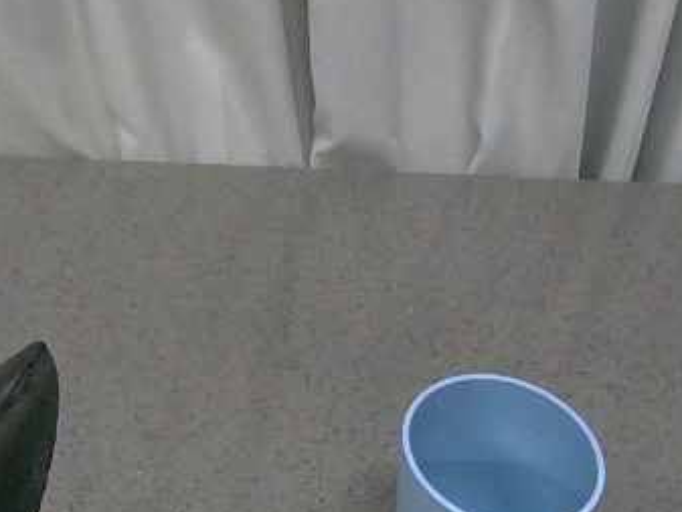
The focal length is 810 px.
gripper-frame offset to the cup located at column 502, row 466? Right 0.075 meters; down 0.209 meters; forward 0.182 meters
